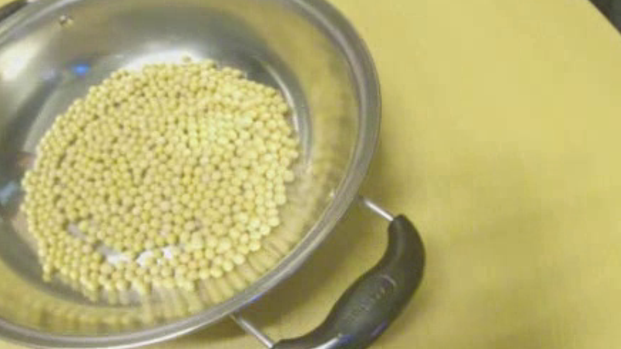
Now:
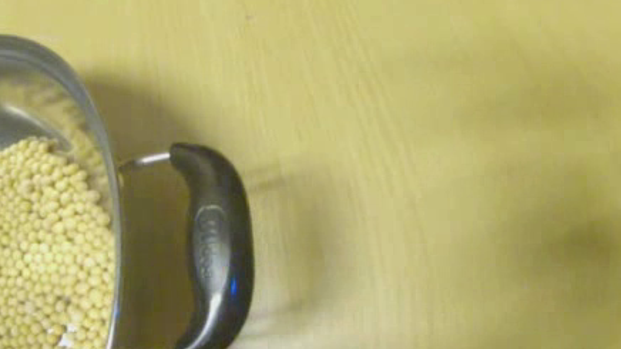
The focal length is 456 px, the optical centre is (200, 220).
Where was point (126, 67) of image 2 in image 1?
hidden
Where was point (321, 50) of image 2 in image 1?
[408, 21]
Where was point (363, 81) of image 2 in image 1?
[439, 40]
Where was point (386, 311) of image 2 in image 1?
[487, 162]
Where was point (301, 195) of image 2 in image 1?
[415, 96]
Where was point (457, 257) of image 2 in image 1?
[520, 134]
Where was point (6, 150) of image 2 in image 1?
[166, 58]
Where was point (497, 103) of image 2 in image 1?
[521, 58]
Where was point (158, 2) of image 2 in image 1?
out of view
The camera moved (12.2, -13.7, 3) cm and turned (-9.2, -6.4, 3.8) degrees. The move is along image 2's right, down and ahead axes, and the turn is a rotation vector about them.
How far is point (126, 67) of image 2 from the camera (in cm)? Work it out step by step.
Match in image 1: hidden, so can't triangulate
Depth ≈ 27.2 cm
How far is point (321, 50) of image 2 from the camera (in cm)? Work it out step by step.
Match in image 1: (408, 21)
Lens distortion: too large to triangulate
Depth ≈ 23.1 cm
